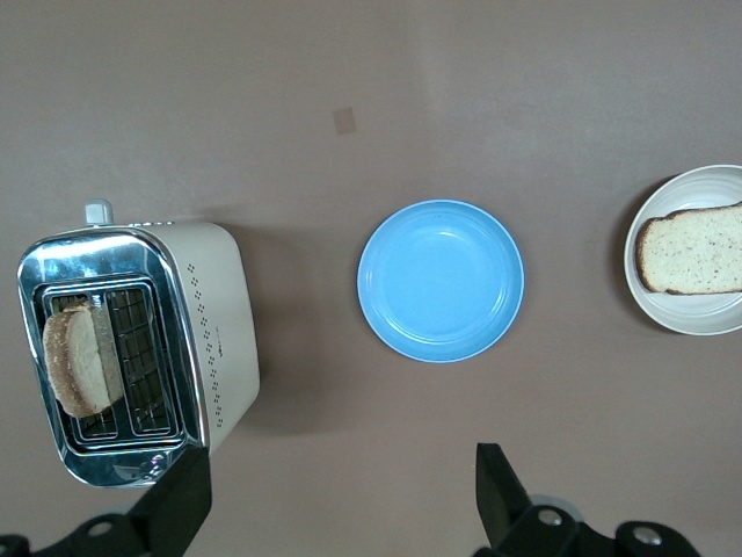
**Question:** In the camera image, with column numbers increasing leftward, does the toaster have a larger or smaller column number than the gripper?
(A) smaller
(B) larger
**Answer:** (B) larger

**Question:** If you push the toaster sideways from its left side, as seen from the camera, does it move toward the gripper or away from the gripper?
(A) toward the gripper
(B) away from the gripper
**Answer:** (A) toward the gripper

